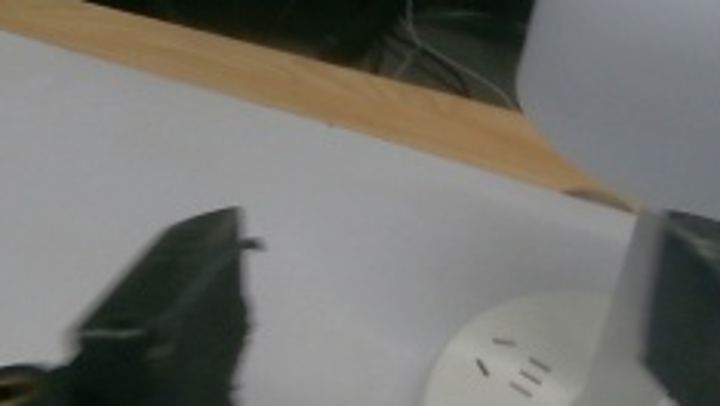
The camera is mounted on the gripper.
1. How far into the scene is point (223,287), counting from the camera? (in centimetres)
Estimated at 8.4 cm.
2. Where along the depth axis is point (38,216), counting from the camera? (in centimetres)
32.6 cm from the camera.
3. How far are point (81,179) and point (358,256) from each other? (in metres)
My estimate is 0.153 m.
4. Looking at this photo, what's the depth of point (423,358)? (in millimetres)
Roughly 261 mm.
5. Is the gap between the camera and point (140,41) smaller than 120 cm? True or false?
true
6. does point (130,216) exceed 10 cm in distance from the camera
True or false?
true
